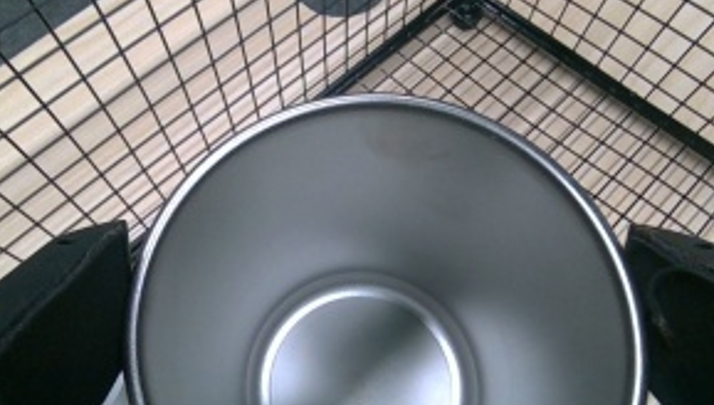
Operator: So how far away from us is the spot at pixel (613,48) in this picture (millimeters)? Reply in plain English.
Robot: The estimated depth of the spot at pixel (613,48) from the camera is 269 mm.
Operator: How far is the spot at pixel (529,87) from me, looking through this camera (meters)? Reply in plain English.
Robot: The depth of the spot at pixel (529,87) is 0.255 m.
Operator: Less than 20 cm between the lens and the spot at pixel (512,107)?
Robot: no
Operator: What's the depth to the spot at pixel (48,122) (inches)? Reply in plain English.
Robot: Measured from the camera, the spot at pixel (48,122) is 9.6 in away.
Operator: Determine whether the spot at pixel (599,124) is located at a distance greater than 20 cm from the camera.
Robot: yes
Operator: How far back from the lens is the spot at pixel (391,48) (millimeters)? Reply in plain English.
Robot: The spot at pixel (391,48) lies at roughly 258 mm from the camera.
